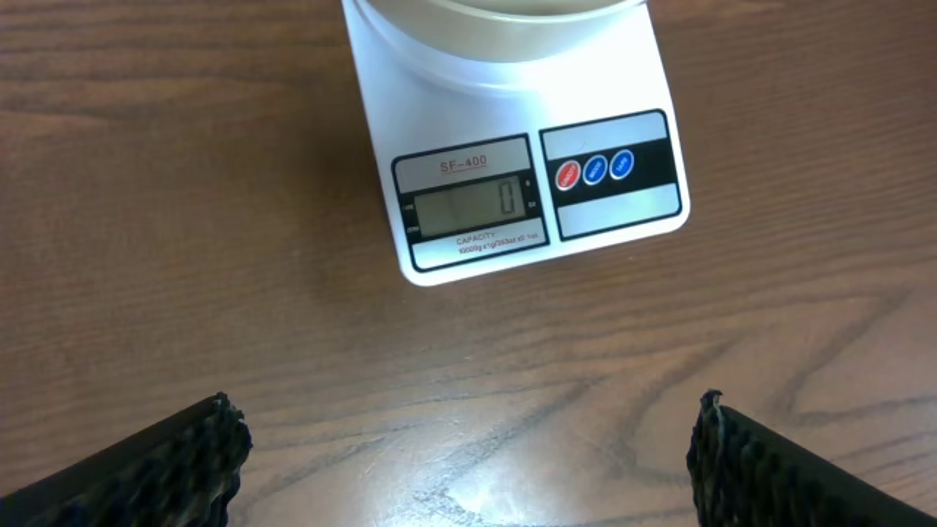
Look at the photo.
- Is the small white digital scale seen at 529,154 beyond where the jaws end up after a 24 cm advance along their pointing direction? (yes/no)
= no
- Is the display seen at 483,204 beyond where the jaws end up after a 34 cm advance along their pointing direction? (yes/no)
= no
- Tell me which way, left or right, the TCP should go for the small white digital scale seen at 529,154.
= right
